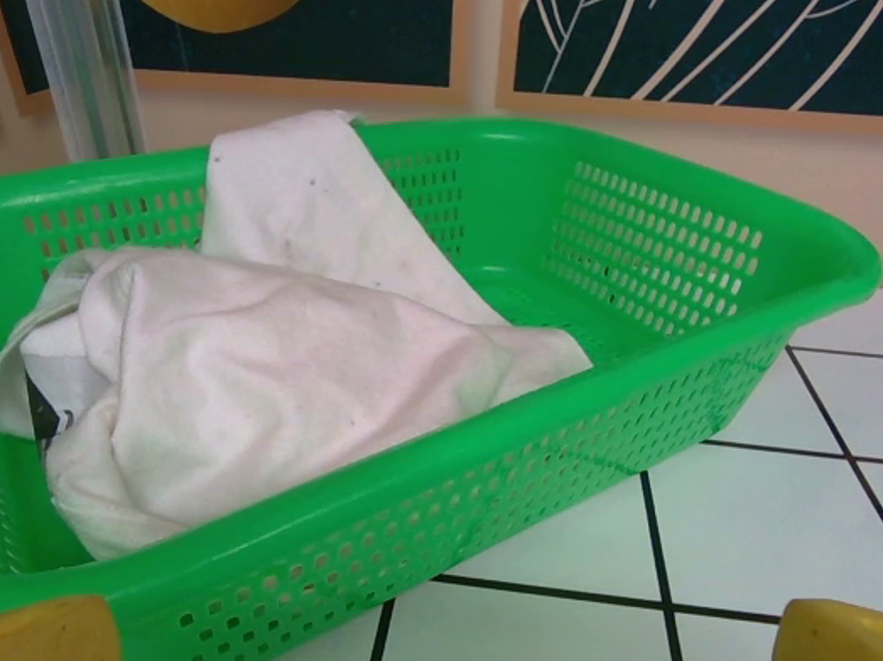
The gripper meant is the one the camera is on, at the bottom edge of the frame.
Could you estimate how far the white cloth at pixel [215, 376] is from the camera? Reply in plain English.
Around 20.8 centimetres.
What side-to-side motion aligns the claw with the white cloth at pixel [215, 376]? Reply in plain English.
It comes to 7.1 centimetres left.
